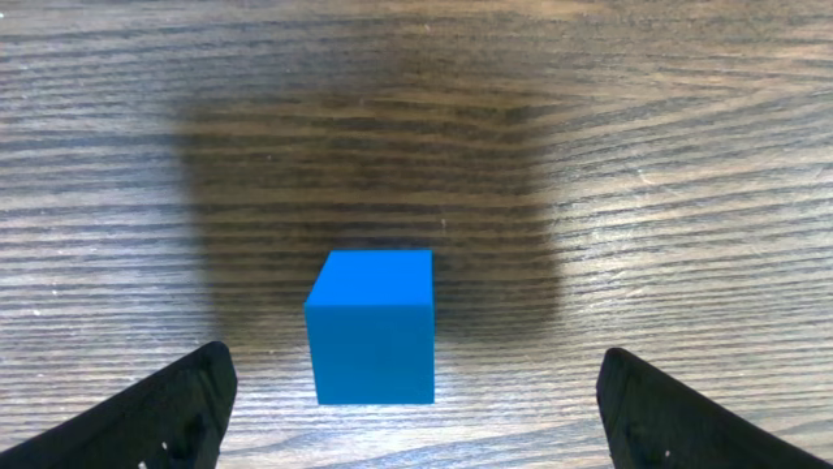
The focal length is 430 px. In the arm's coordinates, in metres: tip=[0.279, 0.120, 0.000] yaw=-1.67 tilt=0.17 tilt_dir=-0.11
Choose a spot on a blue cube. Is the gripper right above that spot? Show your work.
Blue cube: pixel (374, 325)
Where the gripper would land: (415, 370)
Offset right in the image ≈ -0.009 m
Offset up in the image ≈ 0.018 m
Image right, in the arm's axes = (cos(yaw), sin(yaw)) = (cos(-1.67), sin(-1.67)) = (-0.099, -0.995)
Image up, in the arm's axes = (-sin(yaw), cos(yaw)) = (0.995, -0.099)
Move = offset right × image right + offset up × image up = -0.009 × (-0.099, -0.995) + 0.018 × (0.995, -0.099) = (0.019, 0.007) m
Target = tip + move = (0.279, 0.120) + (0.019, 0.007) = (0.298, 0.127) m
Distance to move = √(0.019² + 0.007²) = 0.02025 m
Lined up (within 0.02 m)? 0.02025 ≥ 0.02, so no
